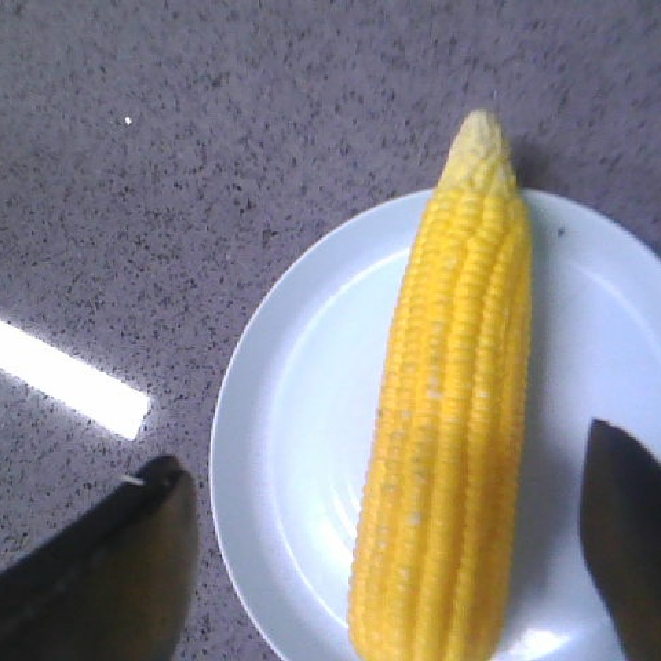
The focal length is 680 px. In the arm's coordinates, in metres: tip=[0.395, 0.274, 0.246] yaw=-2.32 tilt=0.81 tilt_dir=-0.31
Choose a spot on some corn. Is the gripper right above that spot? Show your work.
Corn: pixel (435, 523)
Spot straight below the gripper: (552, 533)
Offset right in the image ≈ -0.024 m
Offset up in the image ≈ 0.001 m
Image right, in the arm's axes = (cos(yaw), sin(yaw)) = (cos(-2.32), sin(-2.32)) = (-0.681, -0.732)
Image up, in the arm's axes = (-sin(yaw), cos(yaw)) = (0.732, -0.681)
Move = offset right * image right + offset up * image up = -0.024 * (-0.681, -0.732) + 0.001 * (0.732, -0.681) = (0.017, 0.017) m
Goal = tip + move = (0.395, 0.274) + (0.017, 0.017) = (0.412, 0.291) m
Length of the move = sqrt(0.017^2 + 0.017^2) = 0.024 m
Lined up (within 0.02 m)? 0.024 >= 0.02, so no
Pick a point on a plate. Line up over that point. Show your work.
Plate: pixel (625, 354)
Spot straight below the gripper: (552, 533)
Offset right in the image ≈ 0.031 m
Offset up in the image ≈ 0.055 m
Image right, in the arm's axes = (cos(yaw), sin(yaw)) = (cos(-2.32), sin(-2.32)) = (-0.681, -0.732)
Image up, in the arm's axes = (-sin(yaw), cos(yaw)) = (0.732, -0.681)
Move = offset right * image right + offset up * image up = 0.031 * (-0.681, -0.732) + 0.055 * (0.732, -0.681) = (0.019, -0.060) m
Goal = tip + move = (0.395, 0.274) + (0.019, -0.060) = (0.414, 0.214) m
Length of the move = sqrt(0.019^2 + (-0.060)^2) = 0.063 m
Lined up already (within 0.02 m)? 0.063 >= 0.02, so no
